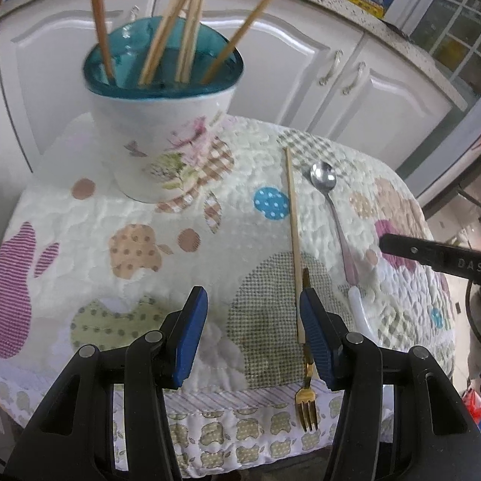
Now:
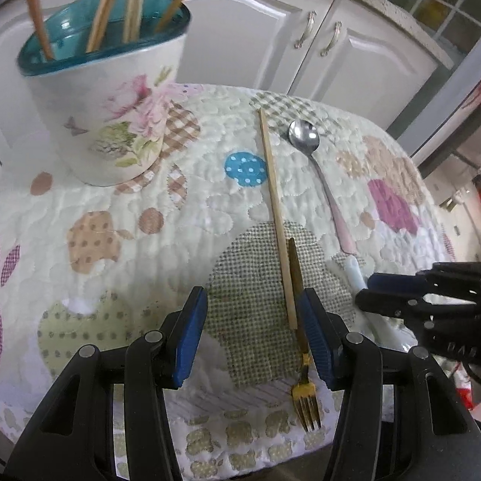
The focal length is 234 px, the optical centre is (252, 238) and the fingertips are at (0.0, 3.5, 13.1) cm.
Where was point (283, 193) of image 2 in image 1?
[302, 227]
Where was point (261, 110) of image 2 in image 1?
[287, 149]
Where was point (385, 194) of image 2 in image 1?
[389, 234]
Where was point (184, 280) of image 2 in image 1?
[215, 294]
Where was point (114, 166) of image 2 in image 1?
[160, 187]
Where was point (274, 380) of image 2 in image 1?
[281, 385]
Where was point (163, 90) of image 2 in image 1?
[214, 129]
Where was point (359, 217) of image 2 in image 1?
[364, 253]
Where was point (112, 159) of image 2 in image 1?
[161, 181]
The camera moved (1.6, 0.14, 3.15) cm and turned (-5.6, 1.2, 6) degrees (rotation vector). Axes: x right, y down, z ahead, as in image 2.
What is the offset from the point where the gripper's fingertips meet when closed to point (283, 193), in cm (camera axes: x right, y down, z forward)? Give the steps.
Match in image 1: (302, 227)
Lens distortion: small
Without the rotation = (302, 227) rotated by (5.6, -1.2, -6) degrees = (295, 199)
Disparity in x = 295 - 283 = 12 px
Pixels from centre = 295 - 252 = 43 px
Depth = (focal length × move right - pixels from centre × move ahead) / disparity = (234 × 1.6 - 43 × 3.15) / 12 = (374.4 - 135.45) / 12 = 238.95 / 12 = 19.9 cm
Right of the camera ≈ 2.7 cm
Down from the camera ≈ -4.0 cm
From the fingertips = (right, down, depth) - fingertips = (2.7, -4.0, 19.9) - (0.0, 3.5, 13.1) = (2.7, -7.5, 6.8) cm
Is that point where the fingertips would close? no
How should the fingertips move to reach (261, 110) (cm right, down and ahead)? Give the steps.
Match in image 1: (287, 149)
Lens distortion: too large to triangulate
Depth ≈ 25.1 cm
Right of the camera ≈ 1.1 cm
Down from the camera ≈ -15.3 cm
From the fingertips = (right, down, depth) - fingertips = (1.1, -15.3, 25.1) - (0.0, 3.5, 13.1) = (1.1, -18.8, 12.0) cm
Is that point where the fingertips would close? no
